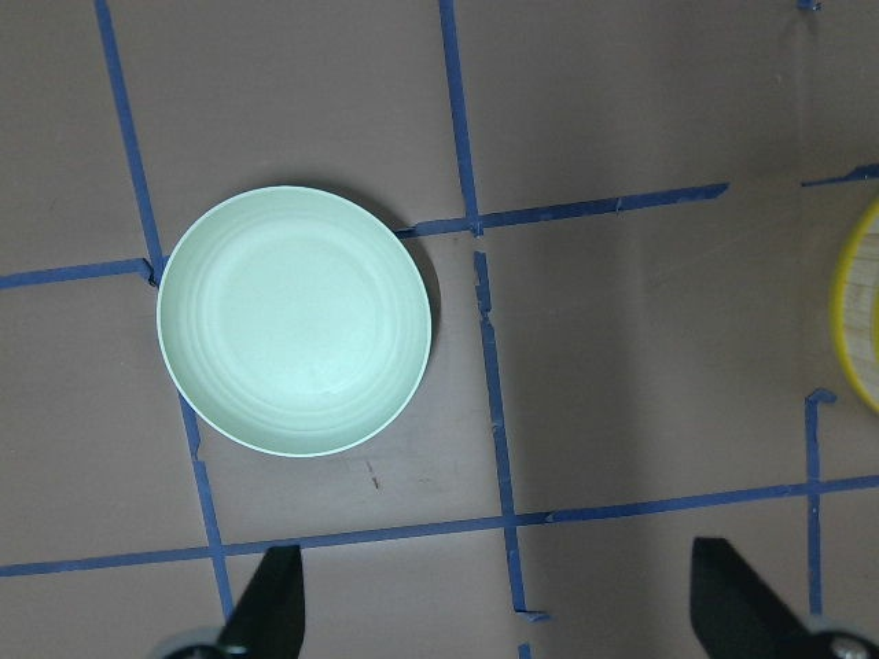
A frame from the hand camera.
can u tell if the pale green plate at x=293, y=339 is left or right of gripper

Left

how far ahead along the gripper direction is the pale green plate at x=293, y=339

0.327 metres

